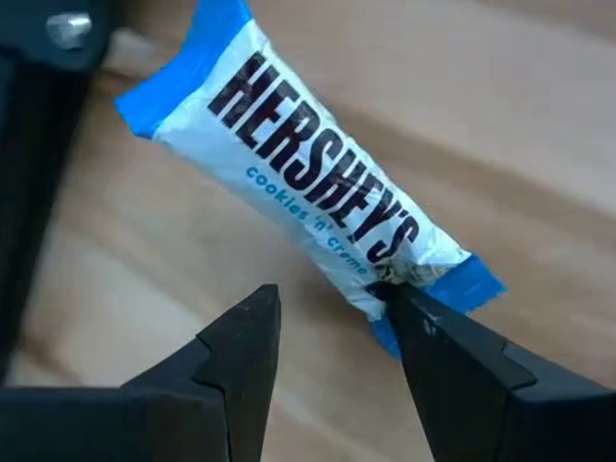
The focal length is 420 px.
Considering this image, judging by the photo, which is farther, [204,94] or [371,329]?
[371,329]

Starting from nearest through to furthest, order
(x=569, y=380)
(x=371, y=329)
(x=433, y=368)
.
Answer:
(x=569, y=380) → (x=433, y=368) → (x=371, y=329)

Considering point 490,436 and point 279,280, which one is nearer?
point 490,436

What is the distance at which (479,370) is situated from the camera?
6.6cm

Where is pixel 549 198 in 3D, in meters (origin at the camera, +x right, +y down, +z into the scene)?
(0.054, -0.007, 0.092)

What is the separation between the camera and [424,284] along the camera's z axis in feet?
0.315

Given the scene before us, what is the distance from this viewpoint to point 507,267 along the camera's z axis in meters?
0.097

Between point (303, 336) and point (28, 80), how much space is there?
0.112 metres

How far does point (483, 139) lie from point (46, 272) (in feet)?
0.494

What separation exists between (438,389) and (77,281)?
0.411 ft

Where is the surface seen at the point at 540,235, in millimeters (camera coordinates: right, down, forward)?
(53, 1, 94)

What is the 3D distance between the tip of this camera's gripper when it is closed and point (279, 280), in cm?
2.1

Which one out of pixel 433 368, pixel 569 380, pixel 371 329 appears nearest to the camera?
pixel 569 380

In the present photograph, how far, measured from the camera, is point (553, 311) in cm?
9.4

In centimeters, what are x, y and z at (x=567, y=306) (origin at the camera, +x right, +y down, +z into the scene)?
(5.9, 1.7, 9.3)

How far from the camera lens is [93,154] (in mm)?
137

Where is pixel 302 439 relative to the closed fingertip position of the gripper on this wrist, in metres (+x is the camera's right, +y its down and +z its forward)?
(-0.011, 0.041, 0.011)

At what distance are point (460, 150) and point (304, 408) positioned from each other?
3.23 inches

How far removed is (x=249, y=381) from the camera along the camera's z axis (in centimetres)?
6.8

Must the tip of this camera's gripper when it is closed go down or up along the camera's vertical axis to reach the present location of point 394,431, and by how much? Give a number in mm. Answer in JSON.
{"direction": "down", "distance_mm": 34}

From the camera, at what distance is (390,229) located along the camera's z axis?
8.8cm

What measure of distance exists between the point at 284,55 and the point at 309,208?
2.01 inches

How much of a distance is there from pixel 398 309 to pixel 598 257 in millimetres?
45

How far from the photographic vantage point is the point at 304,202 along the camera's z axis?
8.2cm

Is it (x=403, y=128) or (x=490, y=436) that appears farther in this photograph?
(x=403, y=128)

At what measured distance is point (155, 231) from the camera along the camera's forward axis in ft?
0.431

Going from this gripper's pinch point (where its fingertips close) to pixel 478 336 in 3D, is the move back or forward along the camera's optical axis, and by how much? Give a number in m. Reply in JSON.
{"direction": "back", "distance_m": 0.034}
